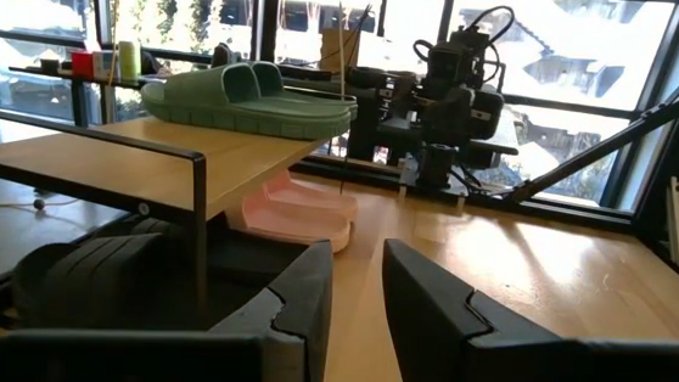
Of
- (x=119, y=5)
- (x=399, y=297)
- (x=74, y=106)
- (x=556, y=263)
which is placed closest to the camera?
(x=399, y=297)

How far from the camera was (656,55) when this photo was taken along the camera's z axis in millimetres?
2536

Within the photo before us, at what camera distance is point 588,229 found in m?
0.721

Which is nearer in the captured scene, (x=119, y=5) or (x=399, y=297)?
(x=399, y=297)

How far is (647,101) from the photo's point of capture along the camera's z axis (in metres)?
2.642

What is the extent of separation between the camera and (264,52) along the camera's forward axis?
3.790ft

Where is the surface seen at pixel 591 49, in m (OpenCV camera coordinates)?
(1.602, -0.902, 2.546)

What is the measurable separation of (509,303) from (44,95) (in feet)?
12.460

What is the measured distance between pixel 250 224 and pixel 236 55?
260.7cm

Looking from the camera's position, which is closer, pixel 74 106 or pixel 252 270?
pixel 252 270

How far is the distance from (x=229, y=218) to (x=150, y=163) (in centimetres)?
19.7

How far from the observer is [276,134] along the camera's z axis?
0.429m

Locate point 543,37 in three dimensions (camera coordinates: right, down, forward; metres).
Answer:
(1.312, -0.994, 2.574)

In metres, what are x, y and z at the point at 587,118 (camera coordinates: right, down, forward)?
(1.631, -0.478, 2.647)

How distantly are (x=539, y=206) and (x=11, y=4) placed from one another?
402.2 centimetres

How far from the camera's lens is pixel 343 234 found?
515 millimetres

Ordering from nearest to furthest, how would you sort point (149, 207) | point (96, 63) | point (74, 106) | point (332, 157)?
point (149, 207) < point (332, 157) < point (96, 63) < point (74, 106)

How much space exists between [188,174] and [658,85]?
10.730 ft

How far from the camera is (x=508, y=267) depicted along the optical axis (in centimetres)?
54.3

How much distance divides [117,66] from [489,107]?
2244 millimetres

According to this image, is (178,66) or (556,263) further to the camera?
(178,66)

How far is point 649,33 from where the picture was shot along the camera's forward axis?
2476mm

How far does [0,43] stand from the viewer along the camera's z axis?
3083 mm
